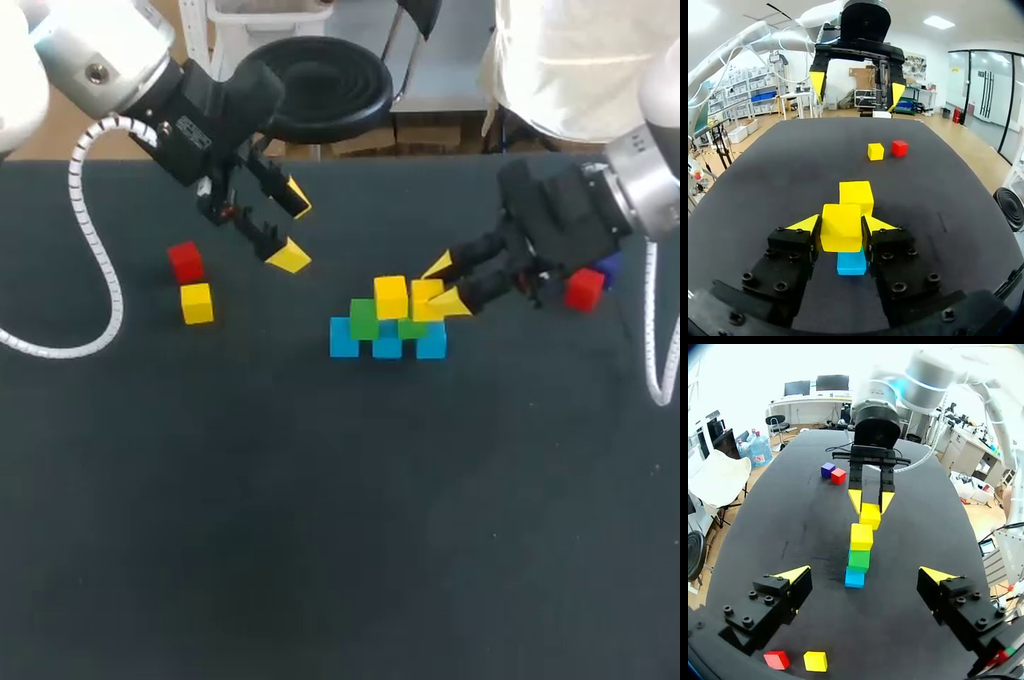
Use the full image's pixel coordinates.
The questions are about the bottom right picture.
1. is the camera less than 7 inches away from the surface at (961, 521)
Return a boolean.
False
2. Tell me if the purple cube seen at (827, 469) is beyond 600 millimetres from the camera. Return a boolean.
False
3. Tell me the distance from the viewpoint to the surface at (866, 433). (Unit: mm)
200 millimetres.
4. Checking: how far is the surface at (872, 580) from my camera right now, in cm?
25.0 centimetres.
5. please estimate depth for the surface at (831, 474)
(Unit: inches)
15.5 inches.
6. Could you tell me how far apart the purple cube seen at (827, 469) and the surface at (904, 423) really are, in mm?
2502 millimetres.
